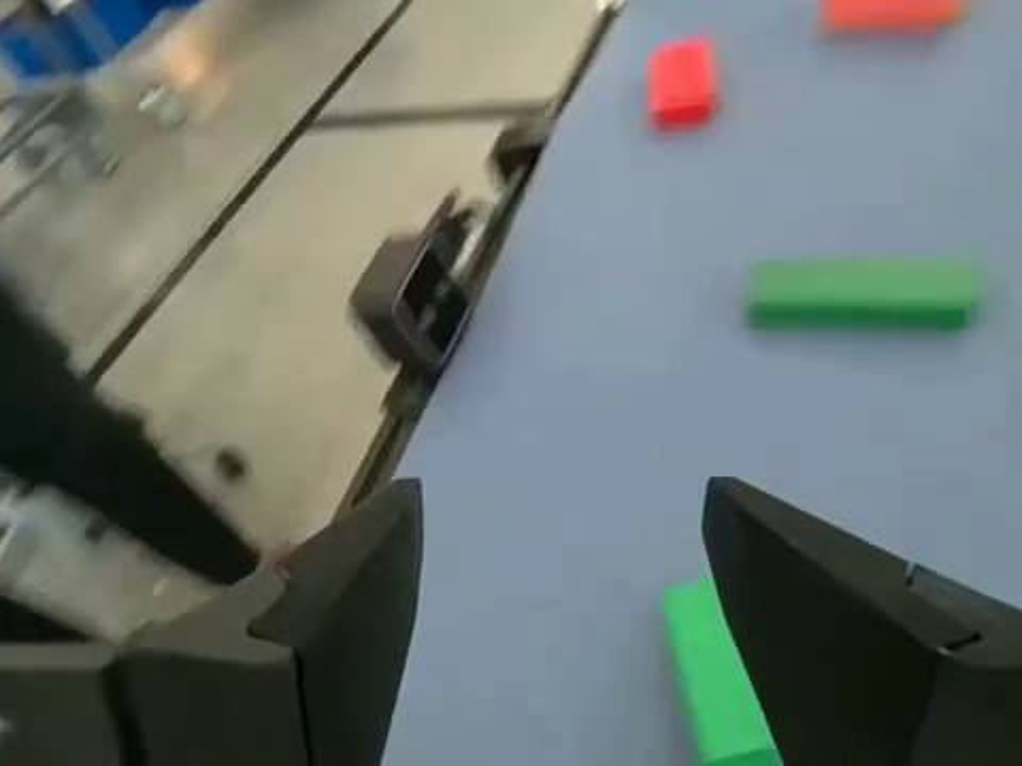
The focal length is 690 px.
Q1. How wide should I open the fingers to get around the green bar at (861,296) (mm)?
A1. 27mm

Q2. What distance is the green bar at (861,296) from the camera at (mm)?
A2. 252mm

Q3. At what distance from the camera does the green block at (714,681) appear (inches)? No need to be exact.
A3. 7in

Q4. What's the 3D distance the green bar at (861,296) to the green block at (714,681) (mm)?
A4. 151mm

